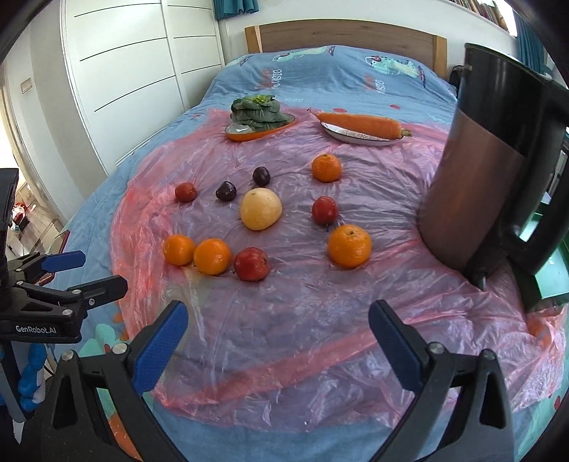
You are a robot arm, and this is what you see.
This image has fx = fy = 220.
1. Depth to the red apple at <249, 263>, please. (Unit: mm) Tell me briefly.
About 206 mm.
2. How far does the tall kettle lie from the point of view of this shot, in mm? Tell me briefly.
The tall kettle sits about 162 mm away.
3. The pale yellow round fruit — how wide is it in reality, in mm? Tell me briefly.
51 mm wide.
